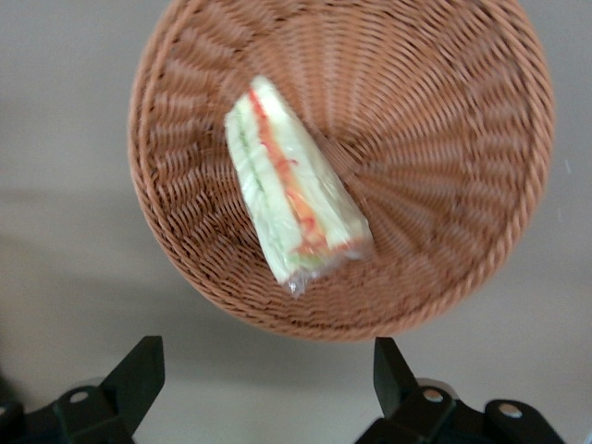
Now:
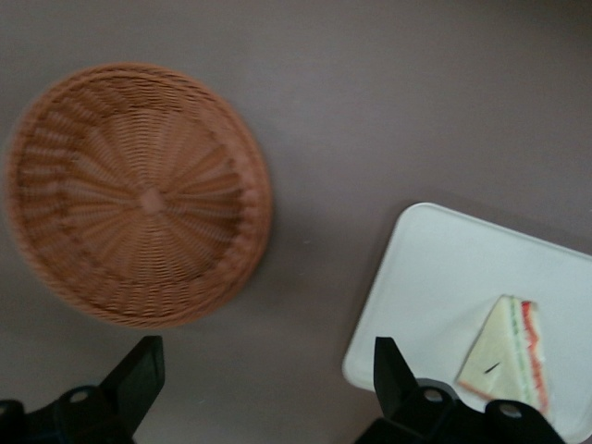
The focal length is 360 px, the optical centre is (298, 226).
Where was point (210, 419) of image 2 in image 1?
hidden
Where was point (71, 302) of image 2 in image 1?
[266, 324]
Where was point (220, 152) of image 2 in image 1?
[430, 56]
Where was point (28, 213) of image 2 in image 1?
[177, 221]
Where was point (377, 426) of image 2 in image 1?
on the gripper
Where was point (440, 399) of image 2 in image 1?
on the gripper
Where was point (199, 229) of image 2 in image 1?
[410, 187]
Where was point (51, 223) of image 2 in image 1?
[204, 226]
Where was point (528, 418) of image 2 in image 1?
on the gripper
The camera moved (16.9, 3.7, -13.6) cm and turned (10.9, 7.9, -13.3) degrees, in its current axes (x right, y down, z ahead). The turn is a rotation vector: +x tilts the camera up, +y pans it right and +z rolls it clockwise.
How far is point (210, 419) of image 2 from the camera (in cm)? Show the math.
Same point in image 1: hidden, so can't triangulate
Estimated depth ≈ 50.8 cm
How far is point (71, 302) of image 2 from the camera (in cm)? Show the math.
Same point in image 1: (266, 324)
Lens distortion: small
Corrected for the turn = (266, 324) rotated by (-10.9, -7.9, 13.3) degrees = (178, 389)
Shift in x = 178 - 71 = 107 px
Pixels from centre = 178 - 298 = -120 px
Depth = (focal length × move right - pixels from centre × move ahead) / shift = (360 × 16.9 - (-120) × (-13.6)) / 107 = (6084 - 1632) / 107 = 4452 / 107 = 41.6 cm
